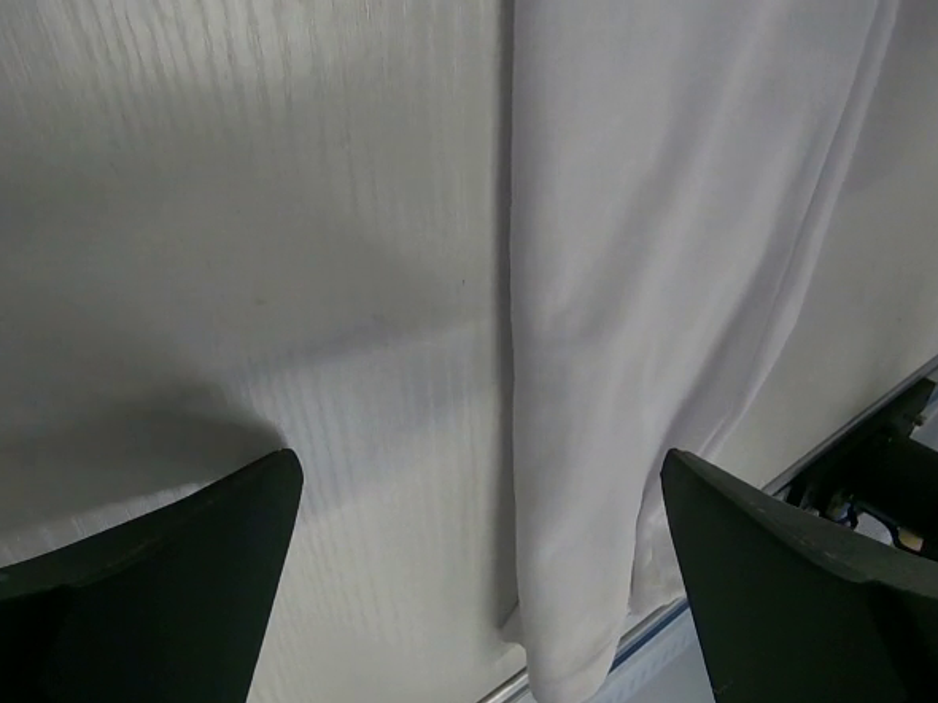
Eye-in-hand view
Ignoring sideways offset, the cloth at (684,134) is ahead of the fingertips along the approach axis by 8.0 cm.
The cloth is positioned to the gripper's right.
